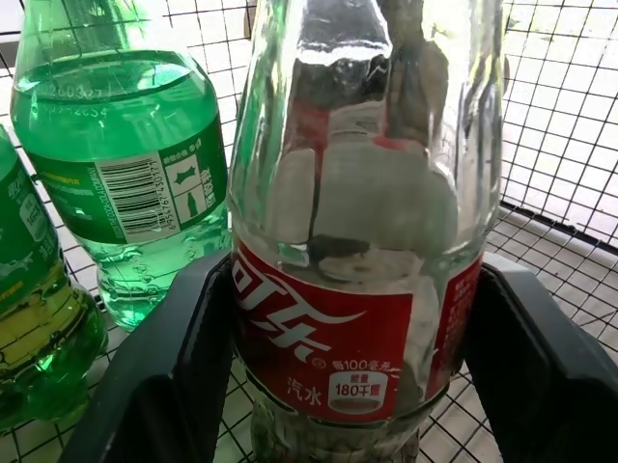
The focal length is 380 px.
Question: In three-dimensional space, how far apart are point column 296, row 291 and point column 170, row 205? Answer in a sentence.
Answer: Point column 296, row 291 and point column 170, row 205 sit about 7.0 cm from each other.

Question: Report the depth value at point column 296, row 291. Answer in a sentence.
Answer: The photo places point column 296, row 291 at a depth of 6.3 cm.

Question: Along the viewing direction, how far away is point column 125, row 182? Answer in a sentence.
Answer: The depth at point column 125, row 182 is 10.9 cm.

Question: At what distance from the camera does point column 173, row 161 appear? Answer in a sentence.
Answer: The distance from the camera to point column 173, row 161 is 11.4 cm.

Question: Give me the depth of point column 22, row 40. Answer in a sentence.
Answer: Judging by eye, point column 22, row 40 is 10.9 cm from the camera.

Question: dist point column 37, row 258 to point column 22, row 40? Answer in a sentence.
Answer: In the real scene, point column 37, row 258 and point column 22, row 40 are separated by 6.3 cm, point to point.

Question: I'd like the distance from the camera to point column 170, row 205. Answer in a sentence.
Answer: The estimated depth of point column 170, row 205 from the camera is 11.7 cm.

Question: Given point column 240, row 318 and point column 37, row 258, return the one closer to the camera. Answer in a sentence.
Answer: Weighing point column 240, row 318 against point column 37, row 258 for camera distance, the nearer is point column 240, row 318.

